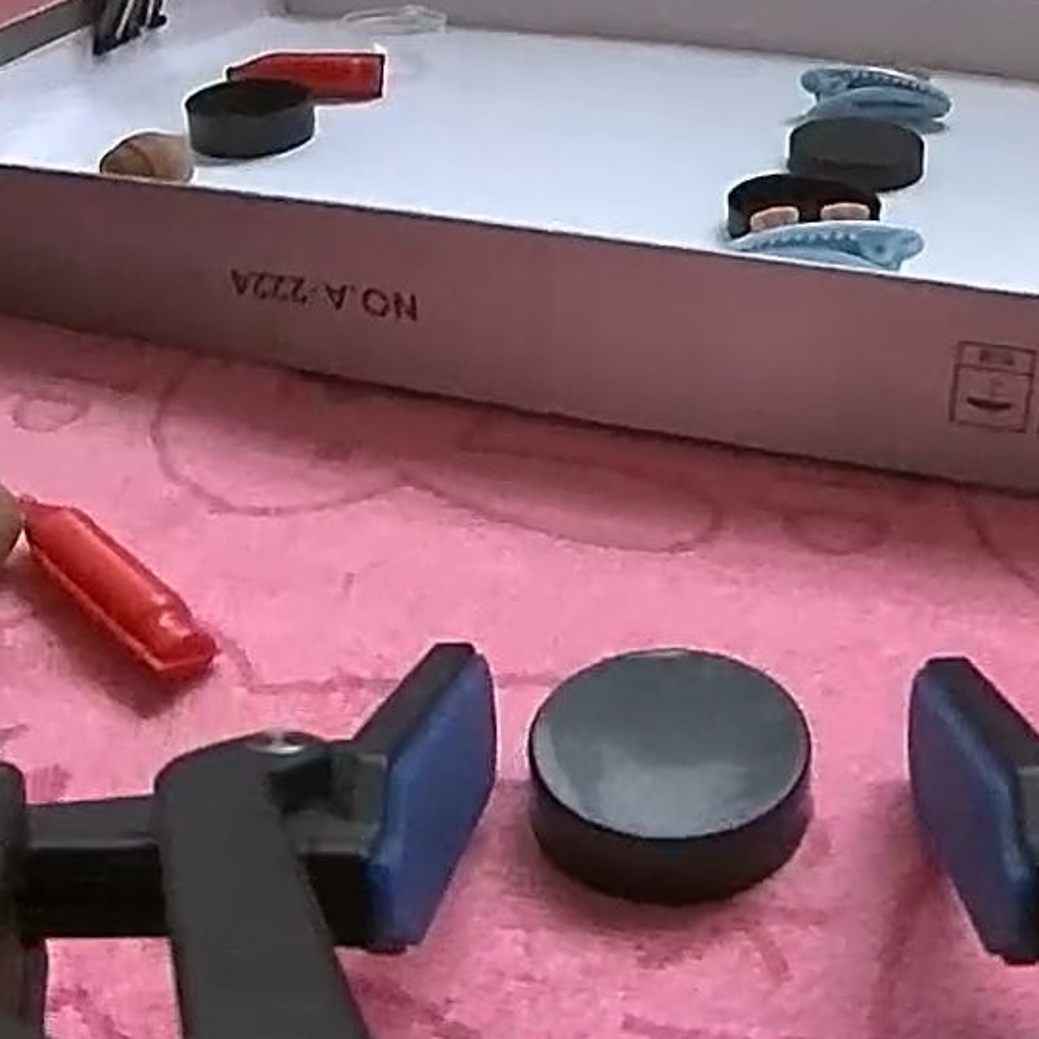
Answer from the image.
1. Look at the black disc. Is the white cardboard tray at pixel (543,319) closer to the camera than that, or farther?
farther
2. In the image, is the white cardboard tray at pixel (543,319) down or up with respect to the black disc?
up
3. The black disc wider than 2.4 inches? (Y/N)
N
